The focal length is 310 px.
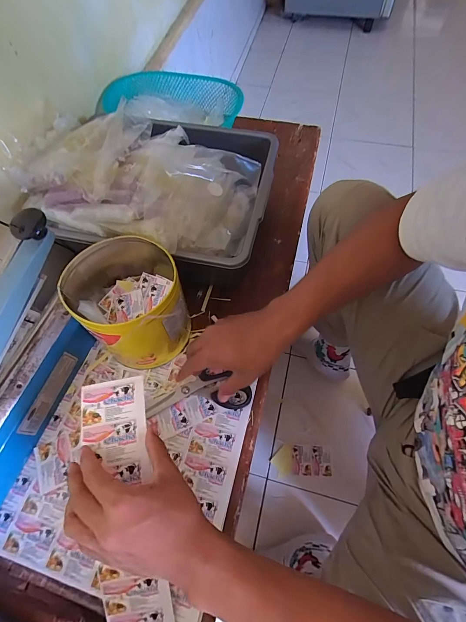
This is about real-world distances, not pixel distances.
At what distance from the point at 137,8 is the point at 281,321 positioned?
0.838m

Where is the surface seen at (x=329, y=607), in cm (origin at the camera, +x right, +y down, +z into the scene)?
(8.0, 24.5, 25.3)

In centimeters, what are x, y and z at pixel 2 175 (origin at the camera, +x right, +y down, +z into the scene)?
(-37.7, -22.2, 50.1)

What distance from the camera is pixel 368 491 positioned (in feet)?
1.541

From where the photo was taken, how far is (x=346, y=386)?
75.4cm

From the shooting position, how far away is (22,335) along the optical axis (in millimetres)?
524

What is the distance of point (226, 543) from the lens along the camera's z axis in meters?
0.279

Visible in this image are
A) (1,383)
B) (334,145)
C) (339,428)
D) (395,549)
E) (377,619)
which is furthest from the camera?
(334,145)

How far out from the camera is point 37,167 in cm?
53.3

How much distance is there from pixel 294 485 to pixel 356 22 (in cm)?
204.9

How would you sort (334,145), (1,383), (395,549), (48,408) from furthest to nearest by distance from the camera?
(334,145), (48,408), (1,383), (395,549)

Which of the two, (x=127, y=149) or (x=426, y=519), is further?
(x=127, y=149)

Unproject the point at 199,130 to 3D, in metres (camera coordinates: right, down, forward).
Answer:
(-0.065, -0.351, 0.594)

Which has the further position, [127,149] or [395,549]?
[127,149]

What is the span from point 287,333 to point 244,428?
18.7 centimetres

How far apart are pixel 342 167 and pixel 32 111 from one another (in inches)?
41.68

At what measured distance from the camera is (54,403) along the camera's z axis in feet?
1.584

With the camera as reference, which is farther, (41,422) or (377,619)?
(41,422)

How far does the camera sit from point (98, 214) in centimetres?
46.9

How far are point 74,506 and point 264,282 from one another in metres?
0.430

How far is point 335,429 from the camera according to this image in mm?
728

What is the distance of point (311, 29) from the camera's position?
1559 millimetres

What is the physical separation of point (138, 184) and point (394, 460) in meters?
0.546
